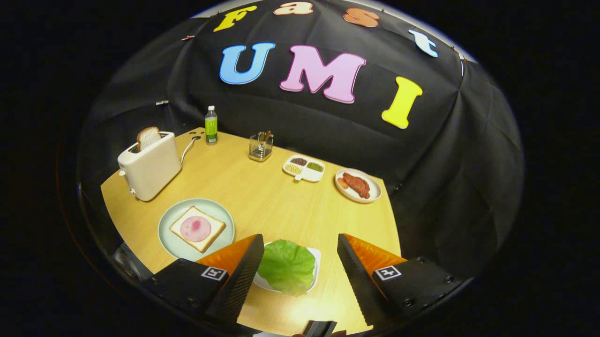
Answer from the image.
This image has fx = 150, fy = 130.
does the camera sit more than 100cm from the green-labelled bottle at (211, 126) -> No.
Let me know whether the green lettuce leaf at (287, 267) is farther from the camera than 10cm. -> Yes.
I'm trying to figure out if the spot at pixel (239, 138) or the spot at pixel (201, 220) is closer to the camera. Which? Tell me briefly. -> It looks like the spot at pixel (201, 220) is nearer.
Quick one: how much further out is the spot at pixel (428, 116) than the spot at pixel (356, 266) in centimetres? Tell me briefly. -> 45.1cm.
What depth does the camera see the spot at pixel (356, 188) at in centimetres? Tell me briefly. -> I'd say 53.3cm.
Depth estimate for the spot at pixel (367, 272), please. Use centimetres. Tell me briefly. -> 7.1cm, roughly.
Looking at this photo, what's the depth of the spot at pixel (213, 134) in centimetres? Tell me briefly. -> That's 61.4cm.
